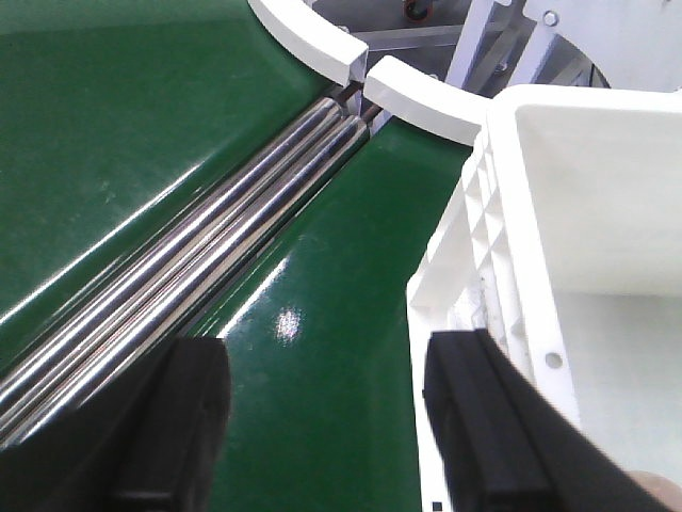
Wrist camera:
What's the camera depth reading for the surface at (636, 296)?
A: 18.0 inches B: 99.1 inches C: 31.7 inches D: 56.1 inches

A: 18.0 inches

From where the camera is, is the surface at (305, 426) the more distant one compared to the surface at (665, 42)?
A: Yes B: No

B: No

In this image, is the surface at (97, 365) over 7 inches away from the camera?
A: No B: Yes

B: Yes

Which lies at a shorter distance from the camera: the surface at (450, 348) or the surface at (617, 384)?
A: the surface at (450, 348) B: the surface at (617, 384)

A: the surface at (450, 348)

